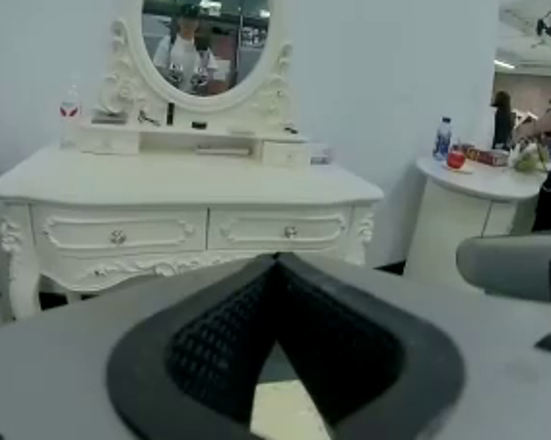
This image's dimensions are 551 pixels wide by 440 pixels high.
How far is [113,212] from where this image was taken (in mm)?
622

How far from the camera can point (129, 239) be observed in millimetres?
668

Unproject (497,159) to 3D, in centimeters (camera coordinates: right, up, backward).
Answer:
(112.1, 22.5, -127.8)

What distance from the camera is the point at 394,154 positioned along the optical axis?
4.383 feet

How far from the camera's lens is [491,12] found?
1248mm

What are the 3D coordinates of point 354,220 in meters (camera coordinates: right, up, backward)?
(0.228, -0.005, -0.866)

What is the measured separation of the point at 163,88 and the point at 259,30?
1.381ft

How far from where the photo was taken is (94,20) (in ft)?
2.260

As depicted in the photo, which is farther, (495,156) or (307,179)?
(495,156)

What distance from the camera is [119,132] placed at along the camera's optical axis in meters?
0.807

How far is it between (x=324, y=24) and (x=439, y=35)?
0.699 meters

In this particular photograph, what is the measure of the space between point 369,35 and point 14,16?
1.360m

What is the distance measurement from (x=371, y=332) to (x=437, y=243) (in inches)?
52.15

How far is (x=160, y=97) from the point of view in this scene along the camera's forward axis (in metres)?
0.881

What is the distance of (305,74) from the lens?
1015 mm

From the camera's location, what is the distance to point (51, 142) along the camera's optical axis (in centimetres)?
81.7

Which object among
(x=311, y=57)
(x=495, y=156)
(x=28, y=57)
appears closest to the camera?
(x=28, y=57)

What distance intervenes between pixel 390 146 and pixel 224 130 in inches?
31.89

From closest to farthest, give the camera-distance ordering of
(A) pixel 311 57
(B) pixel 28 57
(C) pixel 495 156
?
(B) pixel 28 57 < (A) pixel 311 57 < (C) pixel 495 156

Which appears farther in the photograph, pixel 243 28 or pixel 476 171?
pixel 476 171

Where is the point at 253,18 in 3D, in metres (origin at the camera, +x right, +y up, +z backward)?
(-0.082, 0.728, -0.893)

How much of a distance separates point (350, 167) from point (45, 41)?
1274mm
